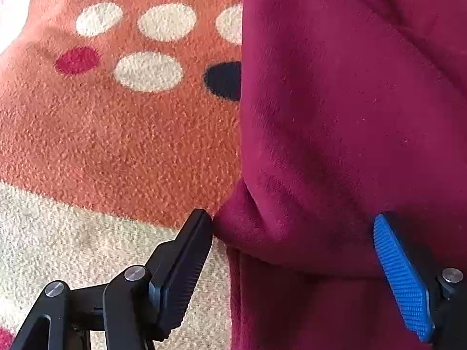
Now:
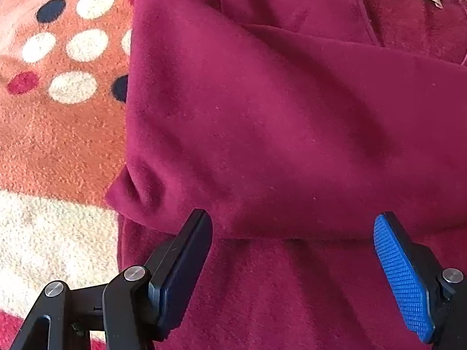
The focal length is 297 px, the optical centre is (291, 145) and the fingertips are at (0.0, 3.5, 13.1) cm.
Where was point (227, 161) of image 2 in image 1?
[379, 186]
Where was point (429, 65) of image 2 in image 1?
out of view
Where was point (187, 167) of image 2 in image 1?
[333, 191]
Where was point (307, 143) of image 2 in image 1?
[453, 163]
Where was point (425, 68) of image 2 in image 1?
out of view
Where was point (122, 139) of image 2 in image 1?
[225, 146]
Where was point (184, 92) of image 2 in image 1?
[322, 96]
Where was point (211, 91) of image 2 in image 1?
[355, 97]
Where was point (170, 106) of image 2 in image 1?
[306, 113]
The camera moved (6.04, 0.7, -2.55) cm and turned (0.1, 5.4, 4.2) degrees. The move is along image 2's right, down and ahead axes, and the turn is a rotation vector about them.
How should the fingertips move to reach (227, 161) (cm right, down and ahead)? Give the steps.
Same point in image 1: (379, 186)
Lens distortion: small
With the camera's turn undone = (379, 186) rotated by (-0.1, -5.4, -4.2) degrees = (352, 180)
Disparity in x = 352 - 227 = 125 px
Pixels from centre = 352 - 291 = 61 px
Depth = (focal length * move right - pixels from centre * move ahead) / disparity = (297 * 6.04 - 61 * (-2.55)) / 125 = (1793.88 - (-155.55)) / 125 = 1949.43 / 125 = 15.6 cm
Right of the camera = (x - centre x) * depth / focal length = (227 - 291) * 15.6 / 297 = -3.4 cm
Down from the camera = (y - centre y) * depth / focal length = (161 - 145) * 15.6 / 297 = 0.8 cm
Offset = (right, down, depth) - fingertips = (-3.4, 0.8, 15.6) - (0.0, 3.5, 13.1) = (-3.4, -2.7, 2.5) cm
Between the fingers? no
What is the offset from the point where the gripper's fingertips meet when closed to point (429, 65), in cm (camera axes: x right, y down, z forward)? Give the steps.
Same point in image 1: out of view, so can't triangulate
Depth ≈ 19.5 cm
Right of the camera ≈ 10.1 cm
Down from the camera ≈ -5.8 cm
Offset = (right, down, depth) - fingertips = (10.1, -5.8, 19.5) - (0.0, 3.5, 13.1) = (10.1, -9.3, 6.4) cm
Between the fingers? no
